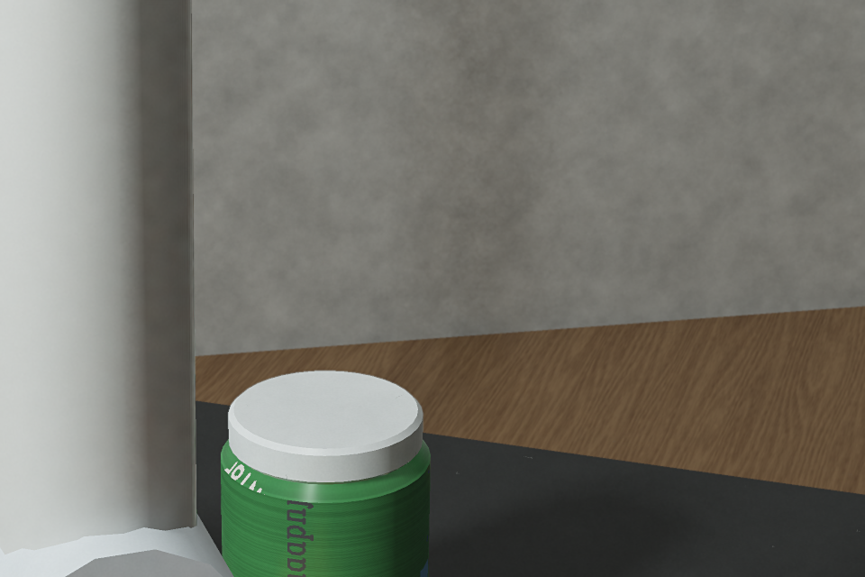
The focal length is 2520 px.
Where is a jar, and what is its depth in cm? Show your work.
Pixel: (325, 479)
Opposite edges: (221, 473), (430, 473)
Size in the image = 430 - 221 = 209 px
Physical size ≈ 8.0 cm
Depth = focal length × physical size / size in the image = 2520 × 8.0 / 209 = 96.5 cm
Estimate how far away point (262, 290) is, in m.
3.54
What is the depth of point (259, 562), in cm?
96.3
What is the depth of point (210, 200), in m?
3.47
